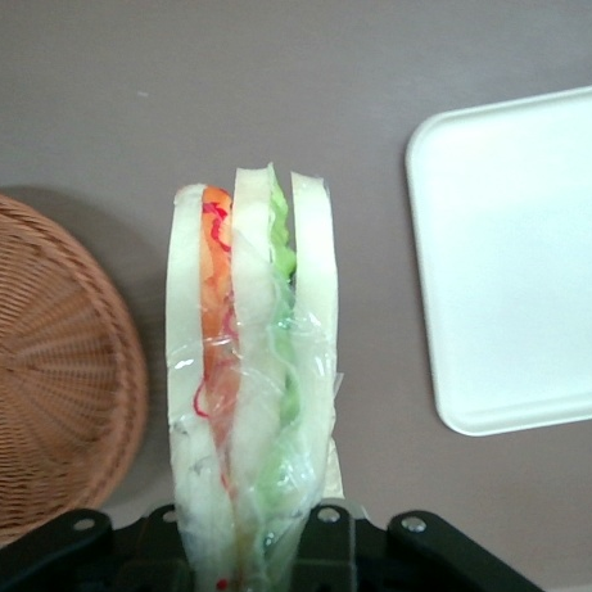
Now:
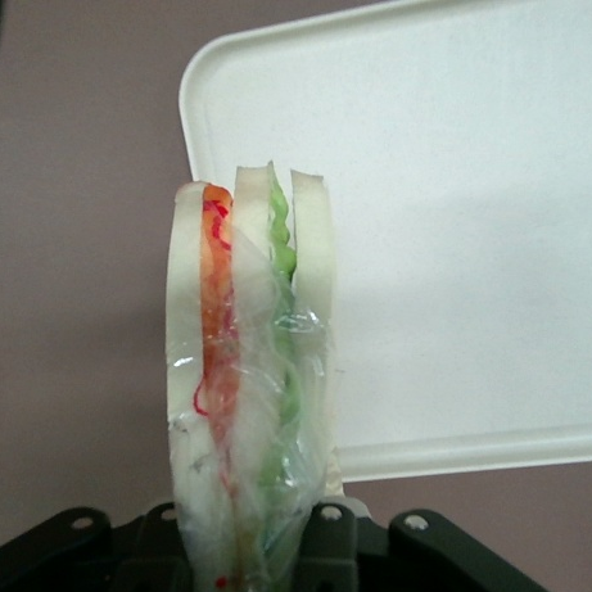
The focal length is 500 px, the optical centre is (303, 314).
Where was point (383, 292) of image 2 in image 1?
[543, 288]
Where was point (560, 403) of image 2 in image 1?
out of view
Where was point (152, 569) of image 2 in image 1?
on the gripper
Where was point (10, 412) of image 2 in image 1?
hidden
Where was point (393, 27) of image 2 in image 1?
[560, 104]
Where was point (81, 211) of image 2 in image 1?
hidden
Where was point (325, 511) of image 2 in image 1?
on the gripper
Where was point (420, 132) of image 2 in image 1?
[575, 176]
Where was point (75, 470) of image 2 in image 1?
hidden
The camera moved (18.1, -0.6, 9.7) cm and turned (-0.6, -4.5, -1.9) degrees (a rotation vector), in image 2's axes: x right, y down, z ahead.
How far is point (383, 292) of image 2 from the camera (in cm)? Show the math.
Match in image 1: (543, 288)
Lens distortion: small
Without the rotation = (543, 288) rotated by (0.6, 4.5, 1.9) degrees = (594, 291)
Disparity in x = 594 − 383 = 211 px
Pixels from centre = 594 − 303 = 291 px
Depth = (focal length × move right − pixels from centre × move ahead) ÷ disparity = (500 × 18.1 − 291 × 9.7) ÷ 211 = (9050 − 2822.7) ÷ 211 = 6227.3 ÷ 211 = 29.5 cm
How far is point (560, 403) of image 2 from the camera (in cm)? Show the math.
Match in image 1: out of view, so can't triangulate
Depth by eye ≈ 29.7 cm
